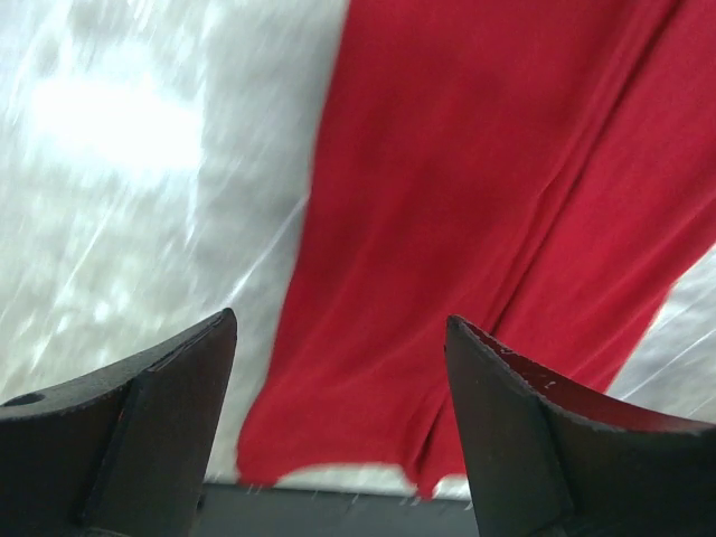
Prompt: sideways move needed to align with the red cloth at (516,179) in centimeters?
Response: right: 8.0

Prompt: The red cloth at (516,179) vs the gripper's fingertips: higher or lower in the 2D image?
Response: higher

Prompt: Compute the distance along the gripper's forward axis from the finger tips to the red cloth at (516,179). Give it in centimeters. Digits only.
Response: 8.5

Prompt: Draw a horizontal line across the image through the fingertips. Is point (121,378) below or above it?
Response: below

